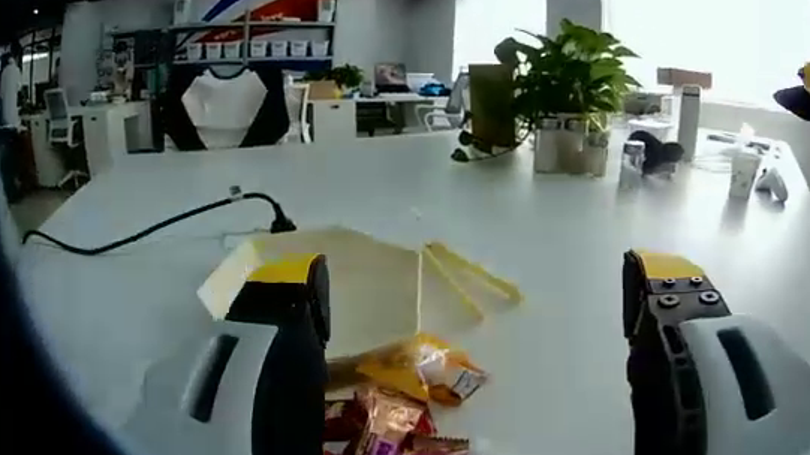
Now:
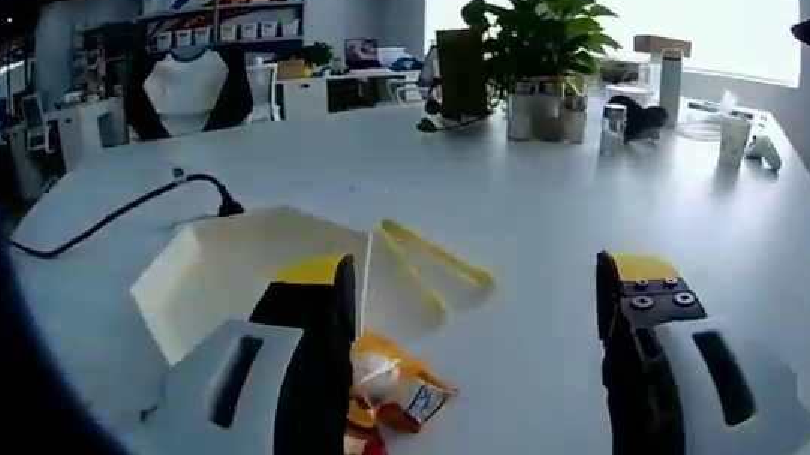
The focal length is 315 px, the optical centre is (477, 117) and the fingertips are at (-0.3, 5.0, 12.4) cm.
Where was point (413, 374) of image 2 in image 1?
[457, 363]
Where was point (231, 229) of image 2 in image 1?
[285, 244]
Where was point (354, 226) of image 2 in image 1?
[403, 246]
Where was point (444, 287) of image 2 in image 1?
[480, 297]
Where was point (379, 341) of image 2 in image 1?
[430, 337]
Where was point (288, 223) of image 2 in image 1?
[340, 241]
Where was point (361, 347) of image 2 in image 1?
[417, 340]
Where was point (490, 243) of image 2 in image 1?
[519, 263]
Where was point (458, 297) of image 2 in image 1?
[492, 305]
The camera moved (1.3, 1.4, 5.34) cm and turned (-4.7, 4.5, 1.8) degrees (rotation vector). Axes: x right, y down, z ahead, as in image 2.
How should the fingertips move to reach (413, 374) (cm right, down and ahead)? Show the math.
In image 1: (457, 363)
Lens distortion: too large to triangulate
Depth by eye: about 13.0 cm
Right of the camera: about -3.6 cm
Down from the camera: about 14.5 cm
Offset = (right, down, depth) - fingertips = (-3.6, 14.5, 13.0) - (-0.3, 5.0, 12.4) = (-3.3, 9.5, 0.6) cm
Would closing now pinch that exact spot? no
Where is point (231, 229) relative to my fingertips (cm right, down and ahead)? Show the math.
In image 1: (285, 244)
Lens distortion: too large to triangulate
Depth by eye: about 22.0 cm
Right of the camera: about -23.8 cm
Down from the camera: about 10.8 cm
Offset = (right, down, depth) - fingertips = (-23.8, 10.8, 22.0) - (-0.3, 5.0, 12.4) = (-23.5, 5.8, 9.6) cm
Would closing now pinch that exact spot? no
